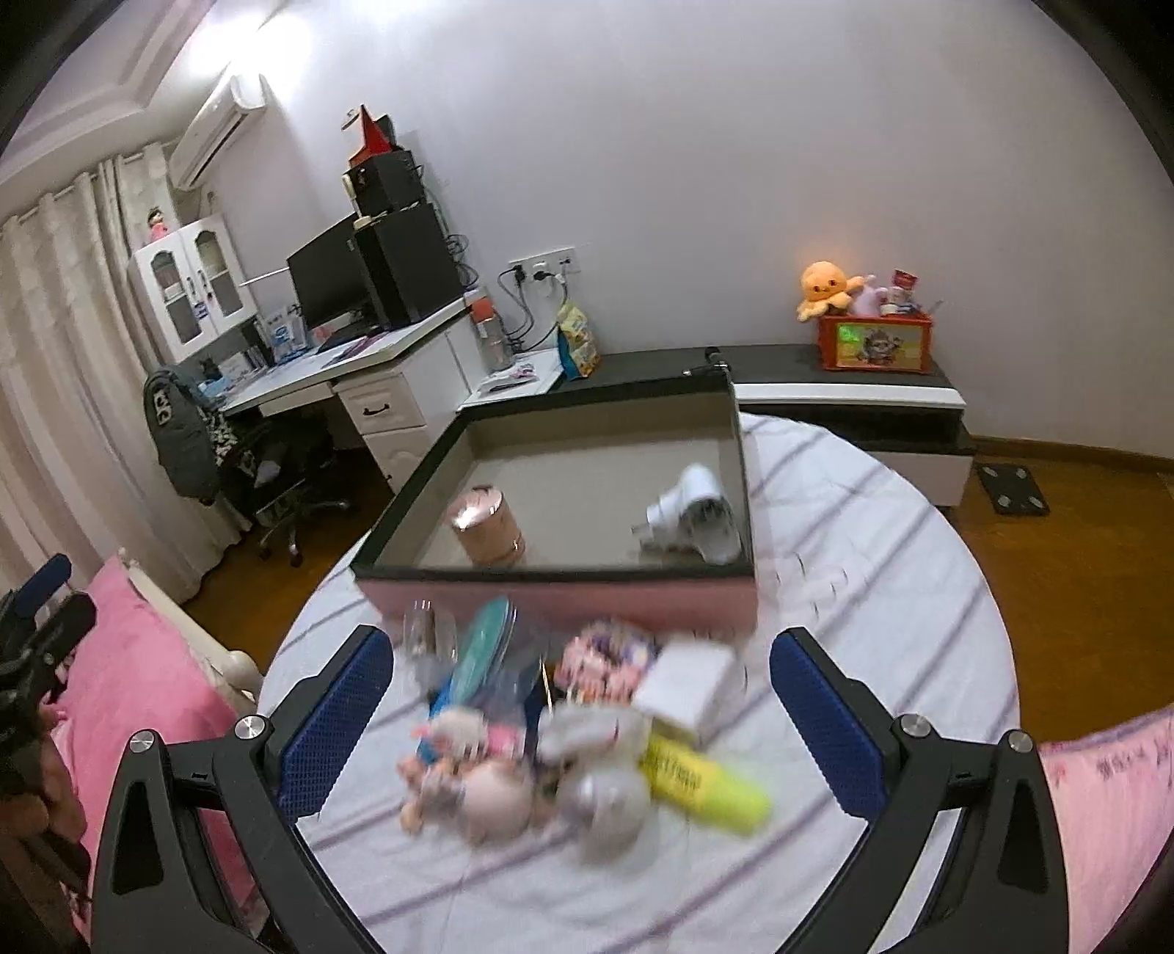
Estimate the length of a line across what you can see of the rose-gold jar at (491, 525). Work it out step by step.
Actual size ≈ 4.3 cm
Endpoints: (461, 543), (511, 514)
Apparent size = √((511 − 461)² + (543 − 514)²) = 58 px
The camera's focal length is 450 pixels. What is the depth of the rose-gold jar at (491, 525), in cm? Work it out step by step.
Distance = focal length × actual size ÷ apparent size = 450 × 4.3 ÷ 58 = 33.4 cm
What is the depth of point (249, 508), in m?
1.594
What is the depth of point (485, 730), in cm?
20.5
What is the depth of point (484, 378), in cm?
139.1
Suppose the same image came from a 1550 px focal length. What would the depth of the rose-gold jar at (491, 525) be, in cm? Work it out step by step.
Distance = focal length × actual size ÷ apparent size = 1550 × 4.3 ÷ 58 = 114.9 cm
